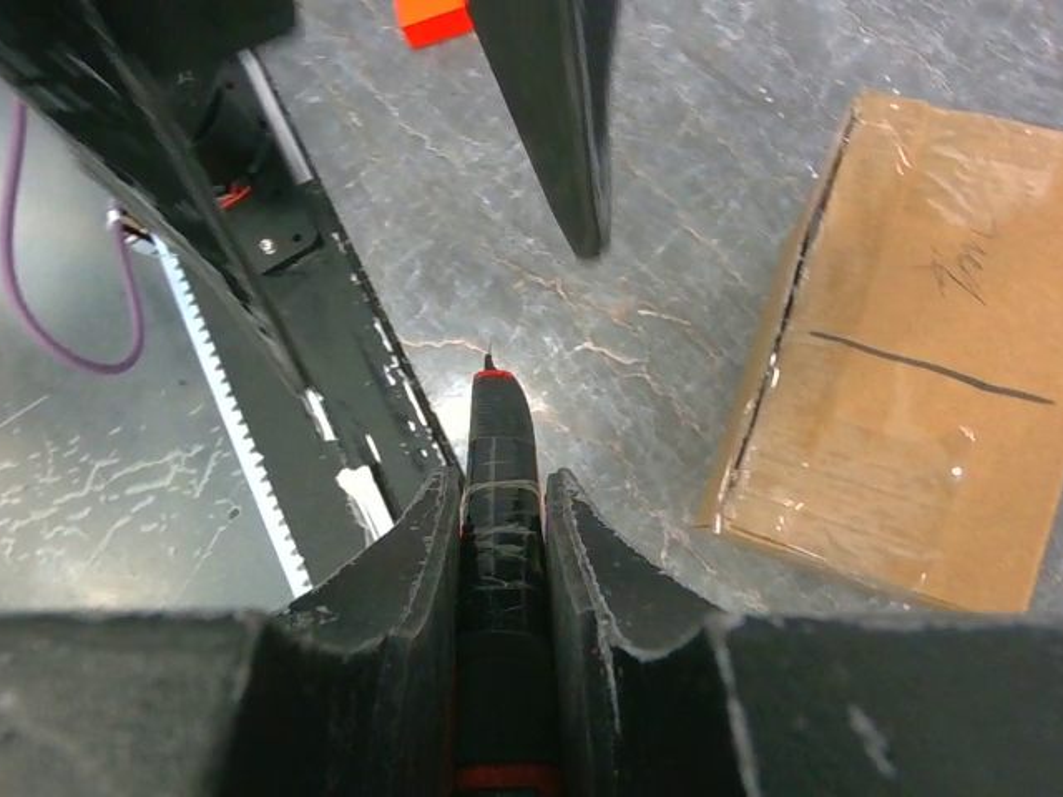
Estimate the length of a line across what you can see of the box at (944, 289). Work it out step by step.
Actual size ≈ 19.2 cm
Edge pixels: (857, 579), (996, 118)
Size in the image = √((996 - 857)² + (579 - 118)²) = 481 px
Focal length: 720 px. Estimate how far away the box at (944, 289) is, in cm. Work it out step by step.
Depth = focal length × actual size / size in the image = 720 × 19.2 / 481 = 28.7 cm
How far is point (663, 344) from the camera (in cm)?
45.4
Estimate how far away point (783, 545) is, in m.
0.273
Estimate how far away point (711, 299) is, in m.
0.453
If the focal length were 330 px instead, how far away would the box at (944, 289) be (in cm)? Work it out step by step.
Depth = focal length × actual size / size in the image = 330 × 19.2 / 481 = 13.2 cm
